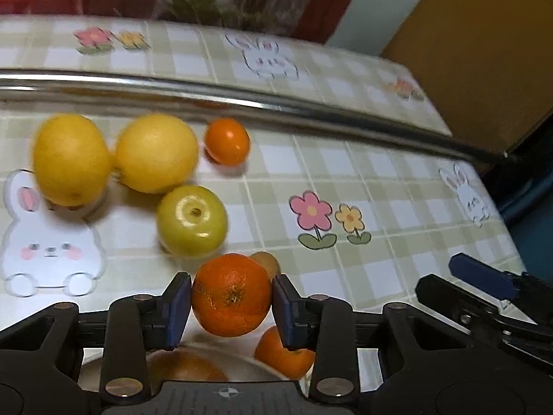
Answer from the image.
If a depth image from this camera shows near things brighter, would the yellow-green round fruit @ (192, 219) appear darker than the small orange @ (232, 286)? Answer: Yes
If the picture loses rows of pixels from its bottom, does the small orange @ (232, 286) outlast the yellow-green round fruit @ (192, 219)? Answer: No
